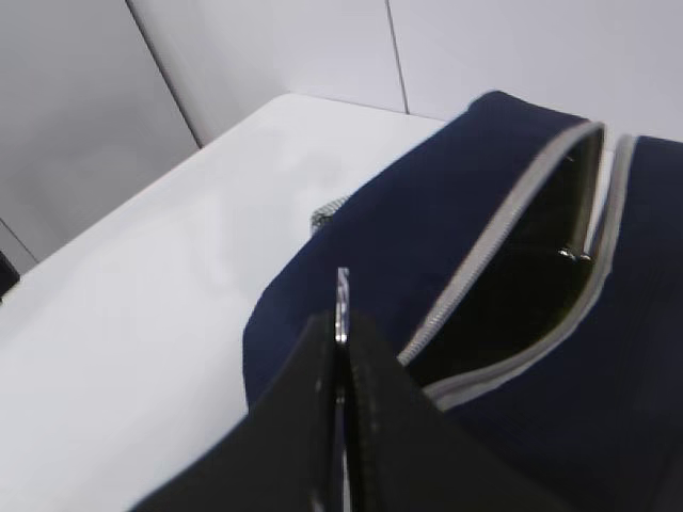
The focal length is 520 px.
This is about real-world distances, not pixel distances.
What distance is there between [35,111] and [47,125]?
0.109 ft

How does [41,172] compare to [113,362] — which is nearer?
[113,362]

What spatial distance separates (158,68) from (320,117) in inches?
21.43

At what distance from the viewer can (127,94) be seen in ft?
3.657

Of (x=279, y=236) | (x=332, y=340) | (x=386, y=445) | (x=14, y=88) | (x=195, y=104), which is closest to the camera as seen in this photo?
(x=386, y=445)

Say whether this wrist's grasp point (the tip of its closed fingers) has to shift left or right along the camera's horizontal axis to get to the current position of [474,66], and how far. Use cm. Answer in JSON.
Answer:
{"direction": "right", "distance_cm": 15.1}

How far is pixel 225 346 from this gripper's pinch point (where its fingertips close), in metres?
0.378

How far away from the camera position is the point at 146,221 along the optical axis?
671 millimetres

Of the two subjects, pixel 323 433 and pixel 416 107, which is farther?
pixel 416 107

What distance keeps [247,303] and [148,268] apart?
150 mm

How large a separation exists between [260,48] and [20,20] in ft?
1.464

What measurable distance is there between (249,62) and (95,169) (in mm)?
451

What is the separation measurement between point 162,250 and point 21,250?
657 millimetres

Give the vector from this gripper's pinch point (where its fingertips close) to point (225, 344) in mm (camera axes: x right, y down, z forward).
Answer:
(-107, 73, 358)

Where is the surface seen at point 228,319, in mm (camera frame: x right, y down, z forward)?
(-110, 80, 502)

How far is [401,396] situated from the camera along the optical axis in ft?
0.271

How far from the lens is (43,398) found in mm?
487

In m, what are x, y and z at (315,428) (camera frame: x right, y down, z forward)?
(-0.004, 0.027, 0.074)

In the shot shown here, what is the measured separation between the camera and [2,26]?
0.919 meters

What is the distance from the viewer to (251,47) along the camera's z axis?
2.910ft

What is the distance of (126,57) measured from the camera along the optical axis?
1083mm

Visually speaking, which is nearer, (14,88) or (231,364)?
(231,364)

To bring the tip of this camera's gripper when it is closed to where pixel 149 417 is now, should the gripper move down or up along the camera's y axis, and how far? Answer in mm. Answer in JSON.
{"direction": "down", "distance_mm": 125}

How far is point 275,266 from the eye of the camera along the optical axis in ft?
1.794

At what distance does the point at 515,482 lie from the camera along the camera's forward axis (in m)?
0.061

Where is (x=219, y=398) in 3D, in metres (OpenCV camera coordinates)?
(-0.103, 0.134, 0.435)

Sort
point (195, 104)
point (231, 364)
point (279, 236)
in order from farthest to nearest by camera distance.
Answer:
1. point (195, 104)
2. point (279, 236)
3. point (231, 364)
